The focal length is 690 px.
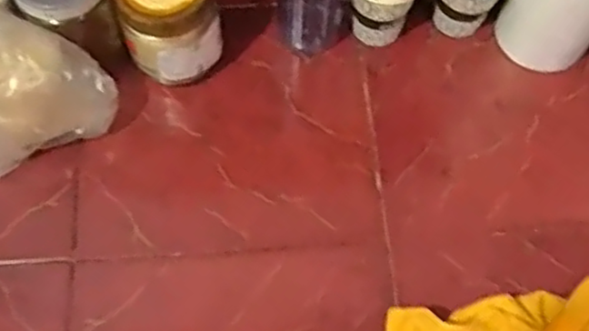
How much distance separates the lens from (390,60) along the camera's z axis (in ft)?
2.47

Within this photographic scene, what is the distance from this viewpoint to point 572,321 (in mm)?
582

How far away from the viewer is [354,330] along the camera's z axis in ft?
2.04

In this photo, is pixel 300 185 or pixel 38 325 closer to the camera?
pixel 38 325

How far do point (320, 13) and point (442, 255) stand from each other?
0.883 ft

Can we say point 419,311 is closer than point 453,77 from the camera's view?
Yes

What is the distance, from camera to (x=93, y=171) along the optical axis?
68.8cm

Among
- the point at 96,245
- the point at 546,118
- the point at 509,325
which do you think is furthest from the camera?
the point at 546,118

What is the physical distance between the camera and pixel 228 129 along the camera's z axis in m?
0.71

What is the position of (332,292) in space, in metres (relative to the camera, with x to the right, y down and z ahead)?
(0.035, 0.118, 0.645)

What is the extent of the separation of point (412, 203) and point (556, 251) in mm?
142

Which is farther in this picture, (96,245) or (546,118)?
(546,118)

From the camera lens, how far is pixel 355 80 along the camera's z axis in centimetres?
73.7

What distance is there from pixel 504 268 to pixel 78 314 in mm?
399

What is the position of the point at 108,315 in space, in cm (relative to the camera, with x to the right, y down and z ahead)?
(-17.1, 13.9, 63.5)

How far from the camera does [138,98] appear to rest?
28.28 inches

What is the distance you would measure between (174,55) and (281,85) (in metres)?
0.12

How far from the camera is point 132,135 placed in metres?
0.71

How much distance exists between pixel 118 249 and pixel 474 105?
1.293 ft

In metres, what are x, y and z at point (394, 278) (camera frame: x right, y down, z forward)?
(0.094, 0.107, 0.652)

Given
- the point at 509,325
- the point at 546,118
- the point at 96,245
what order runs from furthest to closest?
1. the point at 546,118
2. the point at 96,245
3. the point at 509,325

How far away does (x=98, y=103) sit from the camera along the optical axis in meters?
0.66

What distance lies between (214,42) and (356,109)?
6.42 inches
